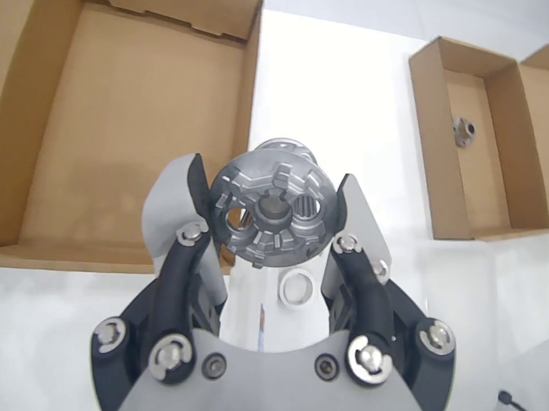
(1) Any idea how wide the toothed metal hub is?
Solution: Side to side, the width of the toothed metal hub is about 0.056 m.
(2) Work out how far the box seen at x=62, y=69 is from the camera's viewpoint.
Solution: By my estimate, the box seen at x=62, y=69 is 0.300 m from the camera.
